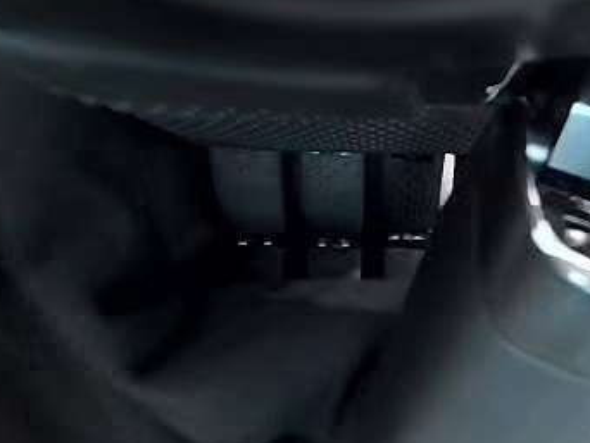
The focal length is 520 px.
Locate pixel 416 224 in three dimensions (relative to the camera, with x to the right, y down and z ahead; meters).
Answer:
(0.026, 0.001, 0.110)

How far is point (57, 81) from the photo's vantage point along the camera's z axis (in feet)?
0.236

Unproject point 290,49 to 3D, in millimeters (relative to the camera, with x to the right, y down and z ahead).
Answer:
(0, -19, 59)

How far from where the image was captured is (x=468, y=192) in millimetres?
67

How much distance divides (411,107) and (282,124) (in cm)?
2.3

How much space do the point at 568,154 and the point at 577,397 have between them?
28 mm

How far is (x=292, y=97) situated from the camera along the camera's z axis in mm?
71

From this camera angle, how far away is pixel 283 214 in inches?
4.25

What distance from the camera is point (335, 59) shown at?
60 mm

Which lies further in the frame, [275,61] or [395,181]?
[395,181]

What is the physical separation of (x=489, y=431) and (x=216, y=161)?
0.221 ft

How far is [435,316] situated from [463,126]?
33 mm

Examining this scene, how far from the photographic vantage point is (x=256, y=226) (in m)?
0.110

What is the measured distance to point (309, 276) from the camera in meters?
0.111

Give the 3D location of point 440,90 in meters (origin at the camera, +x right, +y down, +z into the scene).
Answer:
(0.019, -0.017, 0.066)

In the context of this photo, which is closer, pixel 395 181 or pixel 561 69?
pixel 561 69

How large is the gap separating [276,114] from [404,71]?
2.5 centimetres

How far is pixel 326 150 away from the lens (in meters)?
0.094

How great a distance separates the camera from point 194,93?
7.1 centimetres
